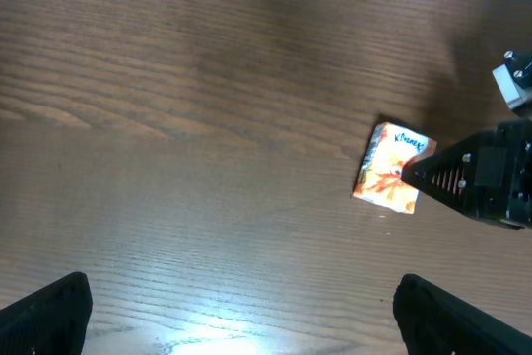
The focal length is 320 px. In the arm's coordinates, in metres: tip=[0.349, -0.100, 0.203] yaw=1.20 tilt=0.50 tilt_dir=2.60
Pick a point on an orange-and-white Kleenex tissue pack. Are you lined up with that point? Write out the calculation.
Orange-and-white Kleenex tissue pack: at (399, 146)
Going straight down, the gripper lands at: (219, 222)
Offset right in the image ≈ 0.169 m
Offset up in the image ≈ 0.074 m
Image right, in the arm's axes = (cos(yaw), sin(yaw)) = (cos(1.20), sin(1.20)) = (0.362, 0.932)
Image up, in the arm's axes = (-sin(yaw), cos(yaw)) = (-0.932, 0.362)
Move = offset right × image right + offset up × image up = 0.169 × (0.362, 0.932) + 0.074 × (-0.932, 0.362) = (-0.008, 0.184) m
New position = tip + move = (0.349, -0.100) + (-0.008, 0.184) = (0.341, 0.084) m
Length of the move = √((-0.008)² + 0.184²) = 0.184 m
Lined up (within 0.02 m)? 0.184 ≥ 0.02, so no
